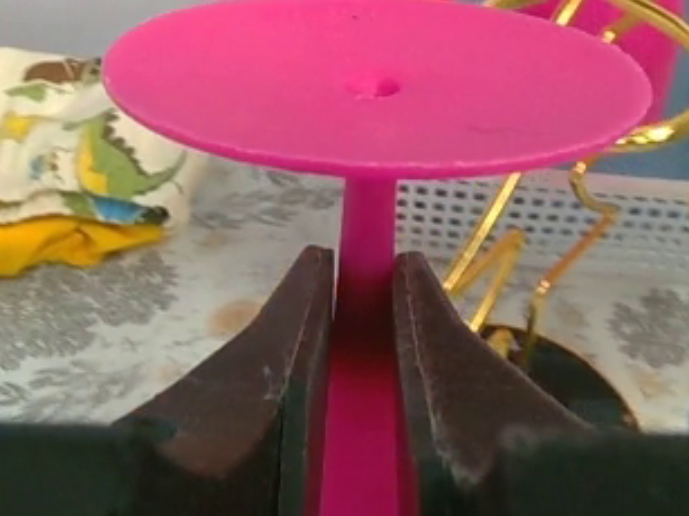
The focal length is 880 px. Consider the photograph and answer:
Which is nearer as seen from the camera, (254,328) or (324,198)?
(254,328)

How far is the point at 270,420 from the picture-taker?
82mm

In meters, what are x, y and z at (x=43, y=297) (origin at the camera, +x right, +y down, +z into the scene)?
(-0.172, 0.022, 0.511)

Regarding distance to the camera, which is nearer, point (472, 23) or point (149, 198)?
point (472, 23)

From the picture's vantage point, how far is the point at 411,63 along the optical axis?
0.422 feet

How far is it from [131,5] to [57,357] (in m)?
0.293

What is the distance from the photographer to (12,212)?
1.644ft

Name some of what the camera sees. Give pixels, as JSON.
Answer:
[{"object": "pink wine glass", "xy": [373, 84]}]

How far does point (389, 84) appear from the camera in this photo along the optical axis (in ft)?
0.408

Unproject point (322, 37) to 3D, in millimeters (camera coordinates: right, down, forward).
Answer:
(-4, -35, 135)

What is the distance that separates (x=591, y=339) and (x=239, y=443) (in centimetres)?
45.3

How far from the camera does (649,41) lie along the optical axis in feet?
1.137

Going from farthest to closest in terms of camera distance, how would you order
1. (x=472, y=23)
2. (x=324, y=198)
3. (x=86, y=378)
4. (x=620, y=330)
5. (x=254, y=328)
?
1. (x=324, y=198)
2. (x=620, y=330)
3. (x=86, y=378)
4. (x=472, y=23)
5. (x=254, y=328)

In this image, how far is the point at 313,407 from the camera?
0.337 feet

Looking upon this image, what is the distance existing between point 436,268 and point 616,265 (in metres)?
0.107

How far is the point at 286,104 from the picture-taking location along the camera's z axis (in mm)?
117

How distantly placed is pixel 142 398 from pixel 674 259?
0.309 m

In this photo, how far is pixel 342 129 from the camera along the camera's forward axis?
112 millimetres
